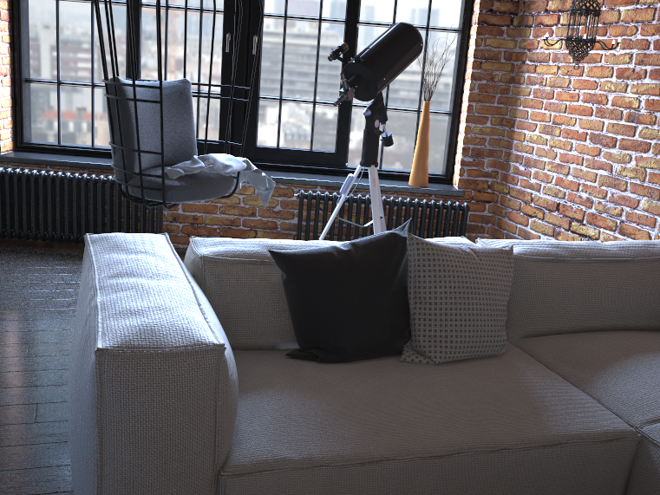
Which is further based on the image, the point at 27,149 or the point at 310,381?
the point at 27,149

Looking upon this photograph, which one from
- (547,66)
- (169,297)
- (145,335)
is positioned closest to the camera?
(145,335)

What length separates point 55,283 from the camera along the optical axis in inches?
160

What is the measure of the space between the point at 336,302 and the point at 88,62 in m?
41.1

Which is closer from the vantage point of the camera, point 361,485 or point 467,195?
point 361,485

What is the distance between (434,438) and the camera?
1851 millimetres

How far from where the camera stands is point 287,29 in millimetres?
41199

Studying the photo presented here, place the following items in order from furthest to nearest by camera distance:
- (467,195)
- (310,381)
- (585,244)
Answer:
(467,195)
(585,244)
(310,381)

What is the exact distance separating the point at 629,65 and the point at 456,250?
6.46 feet

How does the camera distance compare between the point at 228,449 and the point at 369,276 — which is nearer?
the point at 228,449

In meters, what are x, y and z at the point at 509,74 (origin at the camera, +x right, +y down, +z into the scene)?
(1.10, -1.06, 4.76)

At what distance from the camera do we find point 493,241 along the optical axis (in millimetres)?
2800

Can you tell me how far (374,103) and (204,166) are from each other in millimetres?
1060

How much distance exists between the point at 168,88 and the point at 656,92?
2.25 metres

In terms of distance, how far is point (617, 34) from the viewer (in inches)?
150

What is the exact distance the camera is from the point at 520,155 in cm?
464

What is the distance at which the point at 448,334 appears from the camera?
88.5 inches

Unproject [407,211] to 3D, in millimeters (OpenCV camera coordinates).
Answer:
(472, -216, 4705)

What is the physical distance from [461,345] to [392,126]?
40.6 metres

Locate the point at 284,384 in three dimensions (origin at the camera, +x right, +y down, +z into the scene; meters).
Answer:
(-0.12, 0.37, 2.04)

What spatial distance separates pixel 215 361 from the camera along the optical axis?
1.59 meters

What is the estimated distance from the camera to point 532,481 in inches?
74.8

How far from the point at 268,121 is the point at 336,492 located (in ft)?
136
